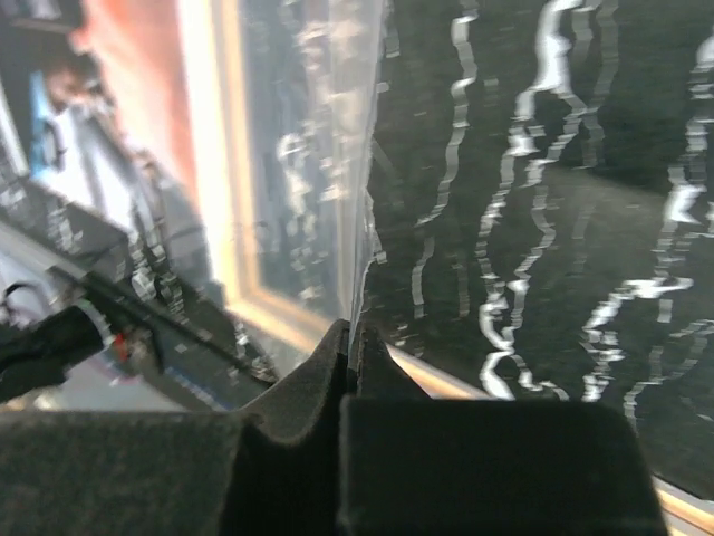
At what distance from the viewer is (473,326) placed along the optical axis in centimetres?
26.2

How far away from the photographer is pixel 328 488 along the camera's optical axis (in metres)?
0.058

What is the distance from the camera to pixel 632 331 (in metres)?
0.211

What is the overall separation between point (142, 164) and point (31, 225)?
0.298m

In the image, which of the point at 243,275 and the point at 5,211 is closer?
the point at 243,275

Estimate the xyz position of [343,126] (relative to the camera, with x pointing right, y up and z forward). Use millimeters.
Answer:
(-7, 73, 253)

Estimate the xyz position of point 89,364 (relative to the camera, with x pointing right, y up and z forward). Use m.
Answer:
(-0.372, -0.135, 0.685)

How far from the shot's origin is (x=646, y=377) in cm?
21.6

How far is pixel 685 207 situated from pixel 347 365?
0.502ft

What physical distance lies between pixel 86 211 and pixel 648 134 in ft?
1.540

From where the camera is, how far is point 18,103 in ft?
1.448

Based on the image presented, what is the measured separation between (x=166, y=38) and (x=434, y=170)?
7.29 inches

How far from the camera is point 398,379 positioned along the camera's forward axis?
9.4 centimetres

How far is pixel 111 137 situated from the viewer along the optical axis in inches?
14.95

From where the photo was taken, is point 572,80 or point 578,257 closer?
point 572,80

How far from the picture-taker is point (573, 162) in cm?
19.4

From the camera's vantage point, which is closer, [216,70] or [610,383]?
[610,383]

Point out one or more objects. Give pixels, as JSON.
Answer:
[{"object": "clear sheet", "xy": [311, 145]}]
